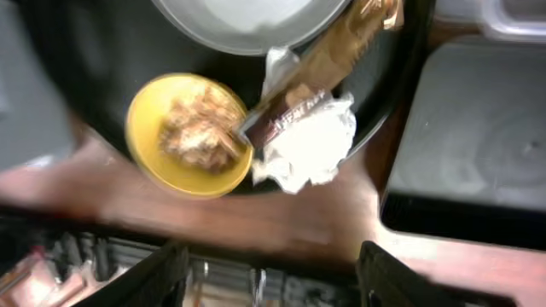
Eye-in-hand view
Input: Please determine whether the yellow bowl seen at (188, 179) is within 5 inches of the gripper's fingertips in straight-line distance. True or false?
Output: False.
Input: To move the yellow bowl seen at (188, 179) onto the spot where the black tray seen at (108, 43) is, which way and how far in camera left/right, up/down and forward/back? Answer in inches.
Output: 3.0 left, 5.4 up, 0.6 back
